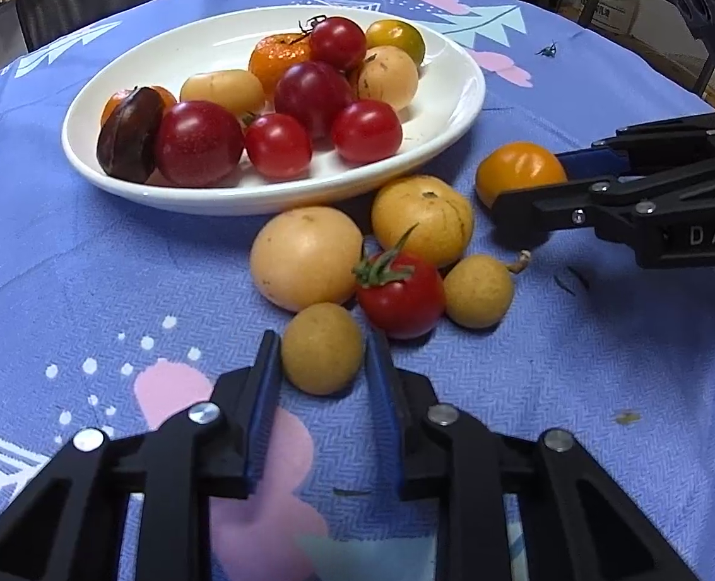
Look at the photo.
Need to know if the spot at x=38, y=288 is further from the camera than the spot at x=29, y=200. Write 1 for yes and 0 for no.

0

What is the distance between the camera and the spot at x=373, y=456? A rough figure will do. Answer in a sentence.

The estimated depth of the spot at x=373, y=456 from the camera is 11 cm.

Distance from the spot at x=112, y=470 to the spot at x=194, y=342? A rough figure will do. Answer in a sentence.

The spot at x=112, y=470 lies at a distance from the spot at x=194, y=342 of about 7 cm.

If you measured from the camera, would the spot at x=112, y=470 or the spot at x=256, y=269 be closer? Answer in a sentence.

Depth-wise, of the spot at x=112, y=470 and the spot at x=256, y=269, the nearer is the spot at x=112, y=470.

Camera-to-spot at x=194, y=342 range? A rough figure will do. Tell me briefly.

The depth of the spot at x=194, y=342 is 13 cm.

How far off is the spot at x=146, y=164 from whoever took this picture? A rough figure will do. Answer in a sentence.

As far as I can tell, the spot at x=146, y=164 is 14 cm from the camera.

